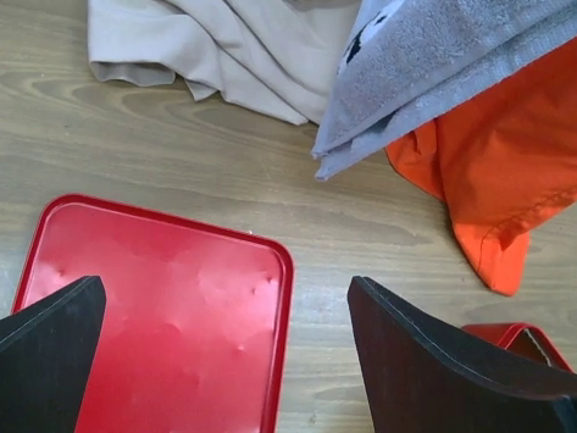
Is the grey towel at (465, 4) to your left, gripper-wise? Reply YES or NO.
NO
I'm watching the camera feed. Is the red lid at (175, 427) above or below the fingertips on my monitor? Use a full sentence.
The red lid at (175, 427) appears below the fingertips in the picture.
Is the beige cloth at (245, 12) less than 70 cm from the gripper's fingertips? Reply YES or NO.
YES
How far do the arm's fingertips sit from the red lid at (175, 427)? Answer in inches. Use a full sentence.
The gap between the jaw tips and the red lid at (175, 427) is about 8.4 in.
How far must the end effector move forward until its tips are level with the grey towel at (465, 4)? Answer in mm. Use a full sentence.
To be level with the grey towel at (465, 4), the gripper must still advance 100 mm.
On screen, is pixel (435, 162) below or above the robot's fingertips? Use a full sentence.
Pixel (435, 162) appears above the robot's fingertips in the image.
